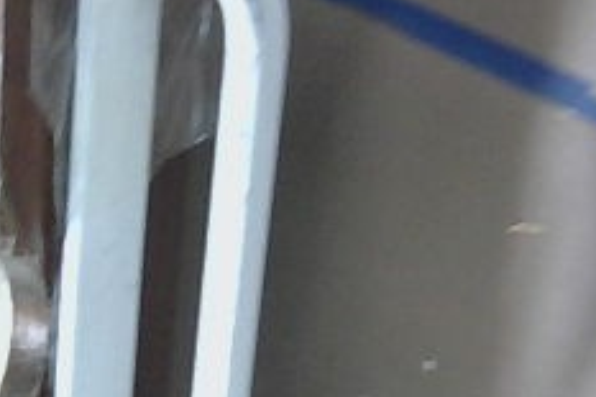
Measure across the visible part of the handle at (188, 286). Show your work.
True size ≈ 3.9 cm
Edge pixels: (58, 277), (260, 291)
Apparent size = √((260 − 58)² + (291 − 277)²) = 202 px
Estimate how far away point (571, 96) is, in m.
0.336
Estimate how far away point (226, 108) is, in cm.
21.8
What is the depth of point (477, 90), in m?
0.349
